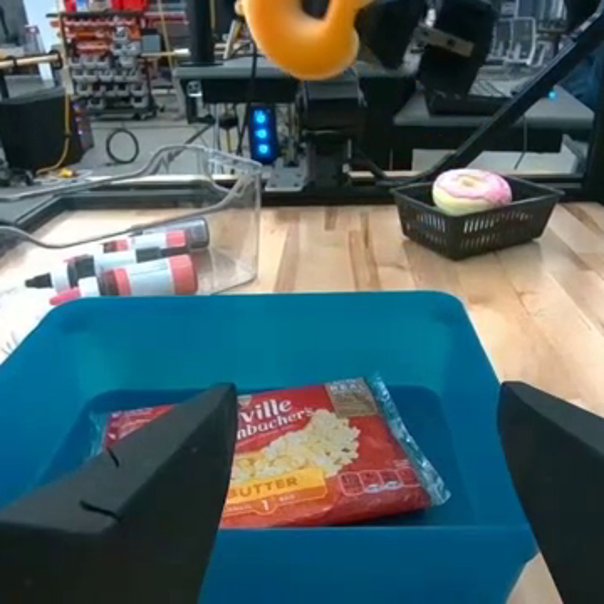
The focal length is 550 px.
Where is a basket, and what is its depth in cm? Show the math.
Pixel: (468, 235)
Edge pixels: (402, 224), (551, 212)
Size in pixels = √((551 - 402)² + (224 - 212)²) = 149 px
Actual size ≈ 15.9 cm
Depth = focal length × actual size / size in pixels = 550 × 15.9 / 149 = 58.7 cm
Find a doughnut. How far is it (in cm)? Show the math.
Pixel: (472, 190)
Edge pixels: (433, 192), (510, 192)
Size in pixels = 510 - 433 = 77 px
Actual size ≈ 8.2 cm
Depth = focal length × actual size / size in pixels = 550 × 8.2 / 77 = 58.6 cm
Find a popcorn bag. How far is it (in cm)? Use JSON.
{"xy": [329, 468], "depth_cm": 27.6}
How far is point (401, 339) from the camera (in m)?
0.352
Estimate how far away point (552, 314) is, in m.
0.453
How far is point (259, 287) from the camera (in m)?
0.511
